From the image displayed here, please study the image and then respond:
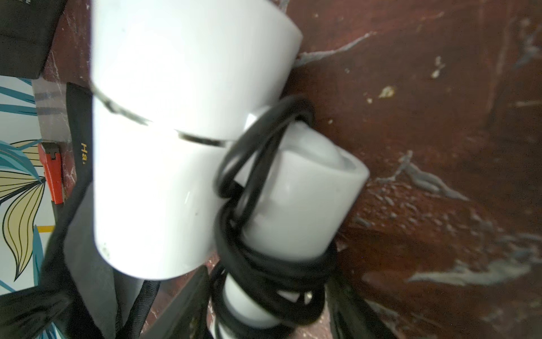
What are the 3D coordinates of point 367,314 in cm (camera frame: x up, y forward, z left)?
(-4.7, 6.5, -3.5)

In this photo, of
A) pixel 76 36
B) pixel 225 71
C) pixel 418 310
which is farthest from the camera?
pixel 76 36

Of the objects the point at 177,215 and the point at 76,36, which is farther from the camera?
the point at 76,36

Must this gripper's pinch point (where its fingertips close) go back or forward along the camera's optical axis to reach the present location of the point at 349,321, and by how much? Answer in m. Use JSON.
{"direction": "back", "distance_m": 0.026}

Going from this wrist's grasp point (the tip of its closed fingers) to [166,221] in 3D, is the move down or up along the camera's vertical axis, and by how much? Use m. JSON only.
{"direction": "up", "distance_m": 0.030}

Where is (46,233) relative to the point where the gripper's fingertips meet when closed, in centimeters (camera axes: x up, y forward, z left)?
(-11.3, 40.0, 57.5)

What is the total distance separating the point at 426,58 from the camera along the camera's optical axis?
0.219 ft

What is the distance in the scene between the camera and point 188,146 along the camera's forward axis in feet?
0.213

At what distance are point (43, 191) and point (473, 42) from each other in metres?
0.774

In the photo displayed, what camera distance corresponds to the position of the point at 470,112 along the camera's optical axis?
0.063 meters

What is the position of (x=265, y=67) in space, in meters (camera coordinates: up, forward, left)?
(0.031, 0.063, 0.000)

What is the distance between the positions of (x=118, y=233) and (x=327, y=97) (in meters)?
0.105

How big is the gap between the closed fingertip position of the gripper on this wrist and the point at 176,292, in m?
0.147

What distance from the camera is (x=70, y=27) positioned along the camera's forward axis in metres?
0.250

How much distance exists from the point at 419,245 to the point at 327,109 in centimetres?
6.4

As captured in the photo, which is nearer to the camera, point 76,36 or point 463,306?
point 463,306

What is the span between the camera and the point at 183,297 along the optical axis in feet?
0.241

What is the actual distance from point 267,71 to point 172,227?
6.7 centimetres

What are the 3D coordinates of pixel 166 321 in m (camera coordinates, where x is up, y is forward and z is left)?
(-0.048, 0.063, 0.033)

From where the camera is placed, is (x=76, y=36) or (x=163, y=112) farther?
(x=76, y=36)

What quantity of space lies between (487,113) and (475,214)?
0.031 meters

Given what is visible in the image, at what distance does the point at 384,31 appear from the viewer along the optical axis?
0.072 m

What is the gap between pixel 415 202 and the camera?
0.243 feet

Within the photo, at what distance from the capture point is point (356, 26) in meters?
0.077

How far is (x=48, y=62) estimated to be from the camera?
1.075ft

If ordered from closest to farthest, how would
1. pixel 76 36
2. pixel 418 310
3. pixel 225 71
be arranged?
pixel 225 71 < pixel 418 310 < pixel 76 36

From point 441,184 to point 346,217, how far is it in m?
0.037
